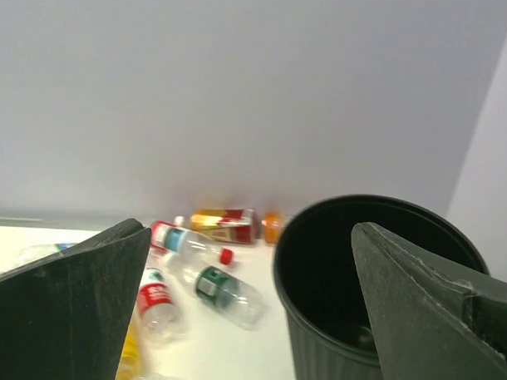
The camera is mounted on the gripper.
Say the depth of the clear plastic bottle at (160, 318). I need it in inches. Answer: 24.3 inches.
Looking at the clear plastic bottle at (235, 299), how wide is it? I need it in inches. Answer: 2.5 inches.
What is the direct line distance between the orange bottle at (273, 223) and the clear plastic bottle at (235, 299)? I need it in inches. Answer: 7.6 inches.
